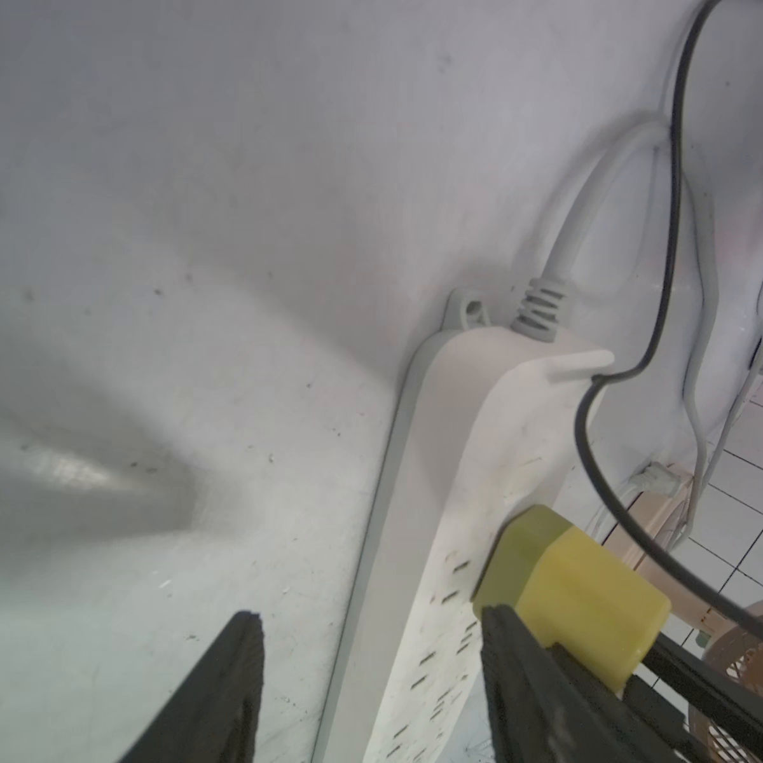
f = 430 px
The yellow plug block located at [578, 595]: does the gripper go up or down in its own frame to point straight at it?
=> down
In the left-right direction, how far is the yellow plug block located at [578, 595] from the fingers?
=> 0.072 metres to the right
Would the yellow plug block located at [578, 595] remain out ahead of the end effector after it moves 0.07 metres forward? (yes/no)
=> no
